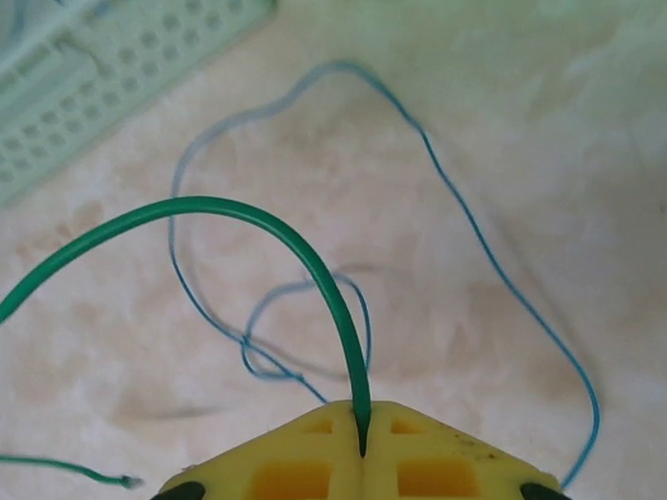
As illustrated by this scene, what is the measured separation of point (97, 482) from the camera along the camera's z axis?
28.0 centimetres

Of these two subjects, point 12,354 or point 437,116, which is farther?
point 12,354

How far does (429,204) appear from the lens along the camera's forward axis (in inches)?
8.79

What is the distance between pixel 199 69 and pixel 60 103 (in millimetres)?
75

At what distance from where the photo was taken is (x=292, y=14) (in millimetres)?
268

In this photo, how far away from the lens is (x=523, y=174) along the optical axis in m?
0.208

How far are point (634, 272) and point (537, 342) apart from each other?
46 millimetres

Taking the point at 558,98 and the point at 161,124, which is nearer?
the point at 558,98

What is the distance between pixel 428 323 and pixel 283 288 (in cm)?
7.4

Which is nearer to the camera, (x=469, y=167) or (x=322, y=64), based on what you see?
(x=469, y=167)

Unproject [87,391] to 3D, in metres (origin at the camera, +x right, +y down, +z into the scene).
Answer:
(-0.140, 0.080, 0.292)

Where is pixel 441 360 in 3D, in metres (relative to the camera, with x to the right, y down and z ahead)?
(0.046, 0.047, 0.213)

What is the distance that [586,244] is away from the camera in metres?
0.194

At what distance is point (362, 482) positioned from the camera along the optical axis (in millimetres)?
65

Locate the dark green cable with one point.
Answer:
(228, 210)

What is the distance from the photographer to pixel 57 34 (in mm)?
219

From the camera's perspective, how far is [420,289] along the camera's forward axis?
0.220 meters

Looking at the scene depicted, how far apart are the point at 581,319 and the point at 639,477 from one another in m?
0.060

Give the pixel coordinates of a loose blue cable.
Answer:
(463, 202)
